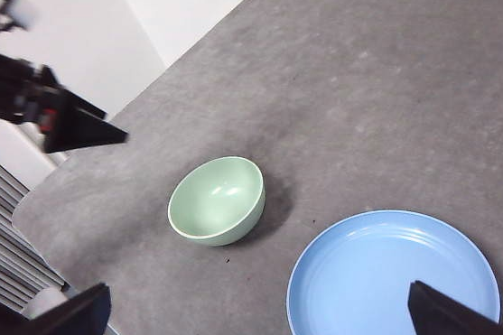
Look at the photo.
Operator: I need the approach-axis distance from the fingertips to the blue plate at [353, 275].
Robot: Approx. 27.9 centimeters
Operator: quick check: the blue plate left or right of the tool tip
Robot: Right
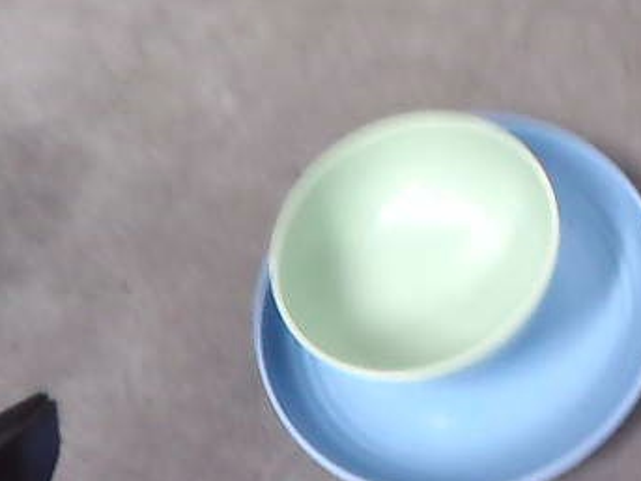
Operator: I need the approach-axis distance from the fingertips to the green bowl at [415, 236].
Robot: Approx. 31.0 centimeters
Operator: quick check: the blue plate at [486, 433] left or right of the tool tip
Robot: Right
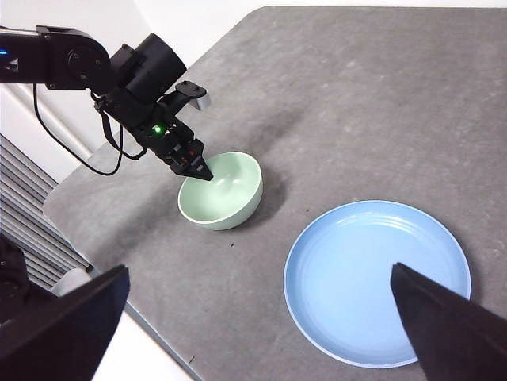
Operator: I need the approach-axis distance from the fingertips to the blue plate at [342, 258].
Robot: Approx. 27.8 centimeters
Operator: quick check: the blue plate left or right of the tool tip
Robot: Right
